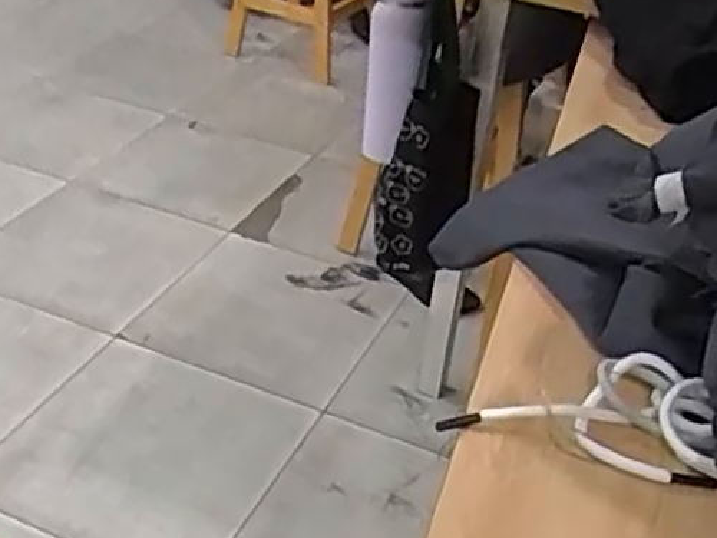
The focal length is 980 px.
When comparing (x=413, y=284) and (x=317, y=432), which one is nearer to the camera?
(x=317, y=432)

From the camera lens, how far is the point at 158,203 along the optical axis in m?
2.120

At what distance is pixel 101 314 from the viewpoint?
1.771 metres

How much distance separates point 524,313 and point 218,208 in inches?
62.23

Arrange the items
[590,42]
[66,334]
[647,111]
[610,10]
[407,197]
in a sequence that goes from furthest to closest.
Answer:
1. [66,334]
2. [407,197]
3. [610,10]
4. [590,42]
5. [647,111]

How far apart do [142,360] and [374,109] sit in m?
0.664

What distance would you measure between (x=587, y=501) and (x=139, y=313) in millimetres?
1419

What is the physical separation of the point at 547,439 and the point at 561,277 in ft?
0.477

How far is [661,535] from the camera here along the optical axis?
0.455 meters

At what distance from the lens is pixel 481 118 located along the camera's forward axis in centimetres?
134.6

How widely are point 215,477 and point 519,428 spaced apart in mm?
981

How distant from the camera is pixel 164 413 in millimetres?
1573

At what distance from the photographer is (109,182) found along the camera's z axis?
2195mm

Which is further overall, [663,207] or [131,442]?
[131,442]

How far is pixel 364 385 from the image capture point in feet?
5.514

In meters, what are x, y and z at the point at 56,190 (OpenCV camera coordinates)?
(-0.668, -0.175, 2.165)

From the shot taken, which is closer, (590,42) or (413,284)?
(590,42)

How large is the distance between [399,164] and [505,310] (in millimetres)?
760

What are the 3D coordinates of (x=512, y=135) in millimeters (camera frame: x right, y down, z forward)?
(323, -280, 2058)

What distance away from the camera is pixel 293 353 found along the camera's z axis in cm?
172.4

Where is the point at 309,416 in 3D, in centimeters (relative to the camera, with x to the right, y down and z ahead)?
(-8.1, 24.0, 160.4)

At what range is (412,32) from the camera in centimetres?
130.5

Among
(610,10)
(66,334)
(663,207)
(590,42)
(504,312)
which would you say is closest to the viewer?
(663,207)
